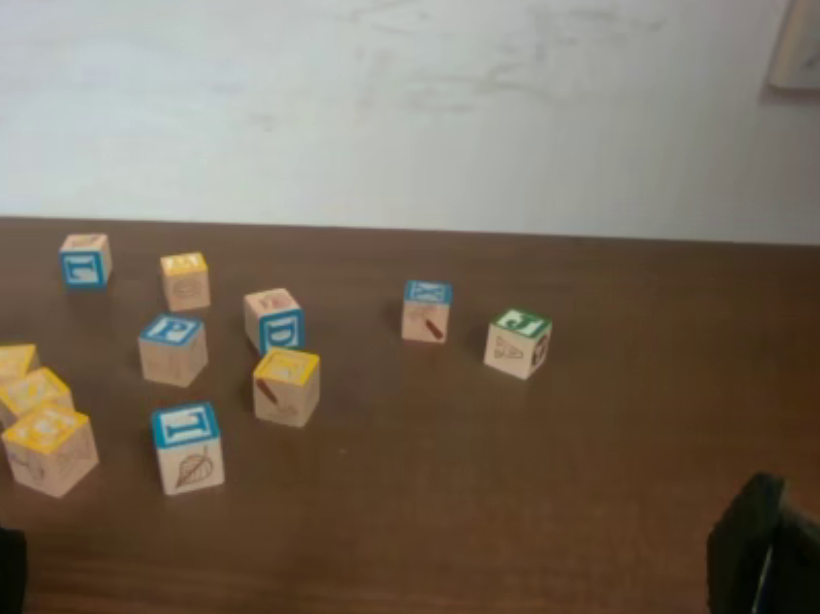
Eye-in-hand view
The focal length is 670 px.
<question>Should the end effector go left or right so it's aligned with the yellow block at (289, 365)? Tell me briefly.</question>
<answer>Left!</answer>
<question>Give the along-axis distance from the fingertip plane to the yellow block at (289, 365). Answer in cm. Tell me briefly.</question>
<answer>Around 25.5 cm forward.</answer>
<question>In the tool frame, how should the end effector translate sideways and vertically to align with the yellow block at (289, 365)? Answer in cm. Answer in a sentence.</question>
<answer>It's 2.6 cm left and 11.7 cm down in the gripper's frame.</answer>
